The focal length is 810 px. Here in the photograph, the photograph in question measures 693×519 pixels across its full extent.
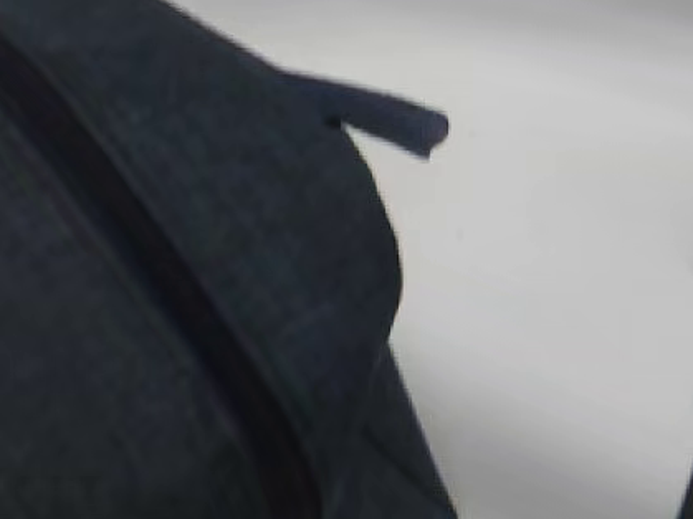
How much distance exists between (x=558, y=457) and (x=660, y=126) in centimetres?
16.0

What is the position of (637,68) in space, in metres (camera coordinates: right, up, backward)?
(0.138, 0.091, -0.388)

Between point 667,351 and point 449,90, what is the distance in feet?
0.501

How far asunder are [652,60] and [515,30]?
0.066m

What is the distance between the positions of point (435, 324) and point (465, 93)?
12.0 centimetres

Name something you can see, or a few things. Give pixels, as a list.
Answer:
- bag (85, 298)

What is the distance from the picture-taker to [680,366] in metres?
0.324

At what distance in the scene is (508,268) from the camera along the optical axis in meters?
0.344

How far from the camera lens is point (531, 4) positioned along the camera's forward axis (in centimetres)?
41.0

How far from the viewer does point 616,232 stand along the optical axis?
34.9 centimetres

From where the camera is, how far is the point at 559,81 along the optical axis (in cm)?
38.7

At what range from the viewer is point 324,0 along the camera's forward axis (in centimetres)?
42.4

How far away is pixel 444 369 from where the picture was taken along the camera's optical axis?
32.7 cm

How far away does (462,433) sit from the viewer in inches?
12.44

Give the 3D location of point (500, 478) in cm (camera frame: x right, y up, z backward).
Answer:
(5.6, -8.0, -30.7)
